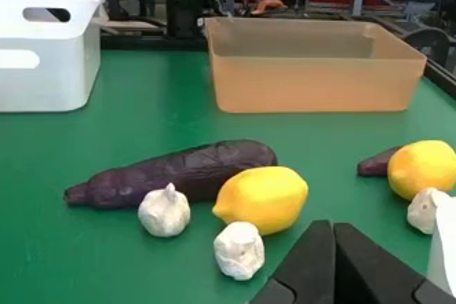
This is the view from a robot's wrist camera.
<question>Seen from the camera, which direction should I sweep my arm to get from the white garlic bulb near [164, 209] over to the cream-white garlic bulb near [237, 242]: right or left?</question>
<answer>right</answer>
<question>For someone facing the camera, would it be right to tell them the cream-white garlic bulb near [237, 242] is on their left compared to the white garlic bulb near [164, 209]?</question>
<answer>yes</answer>
